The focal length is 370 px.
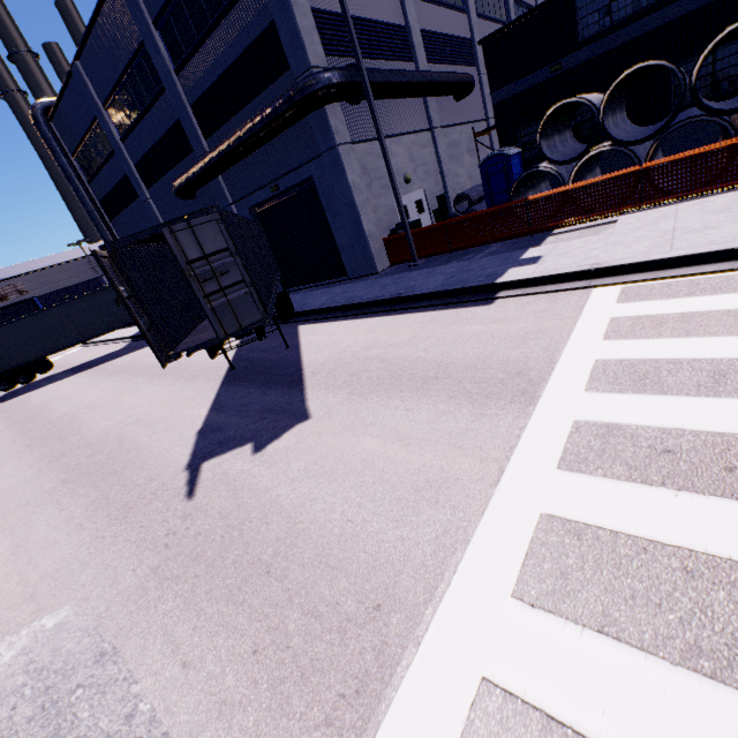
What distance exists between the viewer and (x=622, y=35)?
589 inches

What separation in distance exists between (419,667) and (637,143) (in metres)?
14.6

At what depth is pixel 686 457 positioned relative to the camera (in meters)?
3.29

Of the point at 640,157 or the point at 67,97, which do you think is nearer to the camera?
the point at 640,157

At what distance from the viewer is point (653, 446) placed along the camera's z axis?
3.51m

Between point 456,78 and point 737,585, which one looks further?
point 456,78

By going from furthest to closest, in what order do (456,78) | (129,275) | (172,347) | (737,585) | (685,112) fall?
(456,78), (685,112), (172,347), (129,275), (737,585)

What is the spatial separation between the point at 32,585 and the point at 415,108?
21871mm

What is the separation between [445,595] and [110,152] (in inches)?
1234

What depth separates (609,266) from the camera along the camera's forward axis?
24.0ft

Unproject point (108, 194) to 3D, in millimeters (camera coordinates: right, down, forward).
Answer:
(-18784, -12620, 26656)

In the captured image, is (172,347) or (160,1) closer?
(172,347)

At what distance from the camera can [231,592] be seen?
3.64m

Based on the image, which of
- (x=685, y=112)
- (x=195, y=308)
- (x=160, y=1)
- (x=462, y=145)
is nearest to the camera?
(x=195, y=308)

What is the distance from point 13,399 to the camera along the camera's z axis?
19.7 meters

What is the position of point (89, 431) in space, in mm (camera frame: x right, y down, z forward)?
(-7543, 1695, 9953)

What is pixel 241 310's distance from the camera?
734cm

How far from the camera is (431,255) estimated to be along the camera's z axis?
14961 millimetres

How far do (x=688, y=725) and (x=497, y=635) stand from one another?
3.28 ft

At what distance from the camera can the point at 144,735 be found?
8.86ft

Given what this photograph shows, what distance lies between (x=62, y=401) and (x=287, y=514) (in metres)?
15.3

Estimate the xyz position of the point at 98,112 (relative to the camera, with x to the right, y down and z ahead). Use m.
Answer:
(-16.05, -15.23, 21.91)

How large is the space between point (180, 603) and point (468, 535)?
9.70 feet
